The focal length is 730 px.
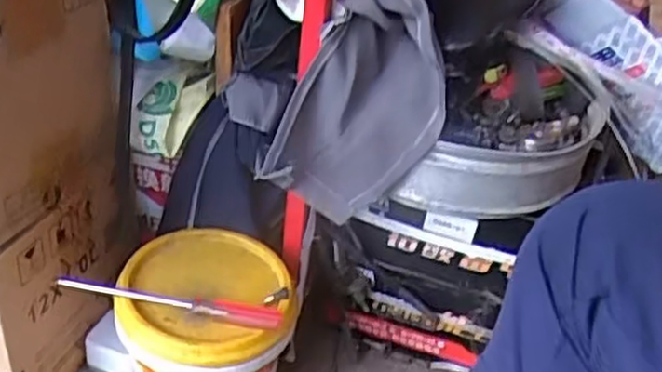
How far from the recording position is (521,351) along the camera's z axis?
45.3 centimetres

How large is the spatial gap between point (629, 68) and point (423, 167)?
10.01 inches

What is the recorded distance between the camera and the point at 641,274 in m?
0.418

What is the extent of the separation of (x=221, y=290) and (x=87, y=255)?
159mm

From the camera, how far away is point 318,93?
681mm

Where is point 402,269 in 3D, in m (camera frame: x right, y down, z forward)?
(0.076, 0.095, 0.851)

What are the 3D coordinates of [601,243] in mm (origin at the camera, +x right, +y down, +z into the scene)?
(144, 32, 428)

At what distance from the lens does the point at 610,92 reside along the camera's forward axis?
836mm

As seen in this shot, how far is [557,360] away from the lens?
0.439 metres

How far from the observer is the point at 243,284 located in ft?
2.467

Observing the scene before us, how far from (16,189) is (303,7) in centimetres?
31.3

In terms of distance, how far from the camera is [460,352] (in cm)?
89.6

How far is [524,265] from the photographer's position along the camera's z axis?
0.458 metres

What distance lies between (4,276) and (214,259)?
0.217 meters

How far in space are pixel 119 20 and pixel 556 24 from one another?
46.0cm

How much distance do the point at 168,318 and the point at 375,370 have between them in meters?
0.309

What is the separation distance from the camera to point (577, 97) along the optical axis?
0.817m

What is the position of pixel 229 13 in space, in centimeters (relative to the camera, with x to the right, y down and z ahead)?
(-9.9, -16.4, 69.5)
